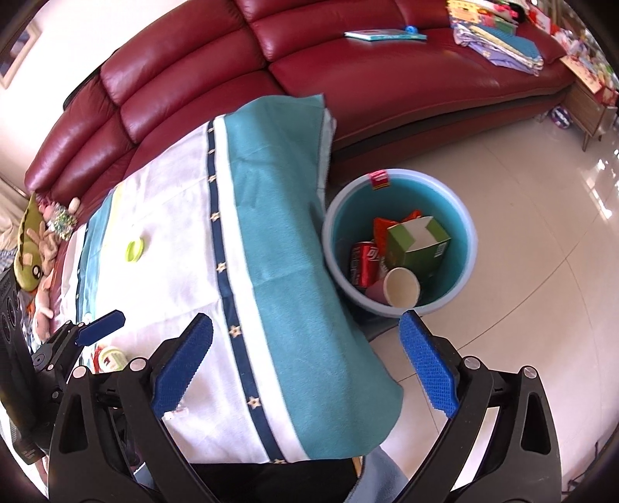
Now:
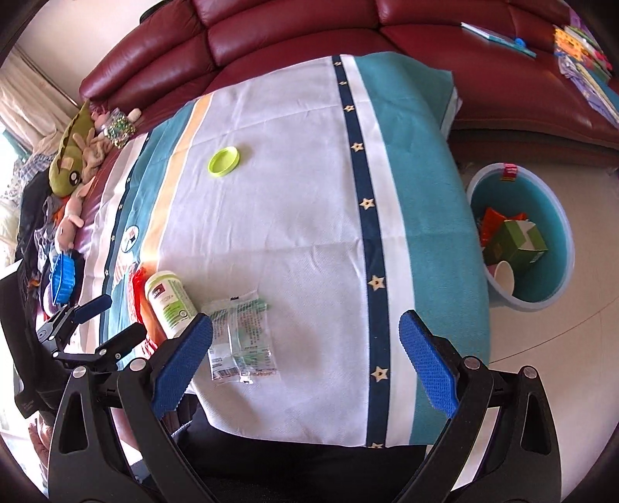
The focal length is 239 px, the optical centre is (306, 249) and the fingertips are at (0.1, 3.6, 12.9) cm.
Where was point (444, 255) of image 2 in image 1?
[285, 295]
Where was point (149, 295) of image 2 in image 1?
[102, 365]
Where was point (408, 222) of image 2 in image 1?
[252, 274]
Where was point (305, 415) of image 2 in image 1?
[219, 440]
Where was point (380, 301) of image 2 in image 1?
[240, 345]
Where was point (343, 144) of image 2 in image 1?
[205, 217]
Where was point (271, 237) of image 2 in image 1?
[167, 309]
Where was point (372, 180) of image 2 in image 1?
[224, 244]
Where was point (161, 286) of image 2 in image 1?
[108, 358]
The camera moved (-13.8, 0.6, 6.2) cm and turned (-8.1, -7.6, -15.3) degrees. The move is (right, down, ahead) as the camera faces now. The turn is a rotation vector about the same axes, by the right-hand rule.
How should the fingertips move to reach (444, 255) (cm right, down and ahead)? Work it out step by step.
Same point in image 1: (285, 295)
Lens distortion: too large to triangulate
Depth by eye ≈ 21.5 cm
Right of the camera ≈ 14.2 cm
Down from the camera ≈ 0.6 cm
Offset = (right, down, depth) - fingertips = (14.2, 0.6, 21.5) - (0.1, 3.6, 12.9) = (14.1, -3.0, 8.6) cm
Between the fingers? no
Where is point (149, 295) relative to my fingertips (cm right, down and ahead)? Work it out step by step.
Same point in image 1: (102, 365)
Lens distortion: too large to triangulate
Depth by eye ≈ 24.9 cm
Right of the camera ≈ -19.6 cm
Down from the camera ≈ 5.7 cm
Offset = (right, down, depth) - fingertips = (-19.6, 5.7, 24.9) - (0.1, 3.6, 12.9) = (-19.7, 2.1, 12.0) cm
Between the fingers? no
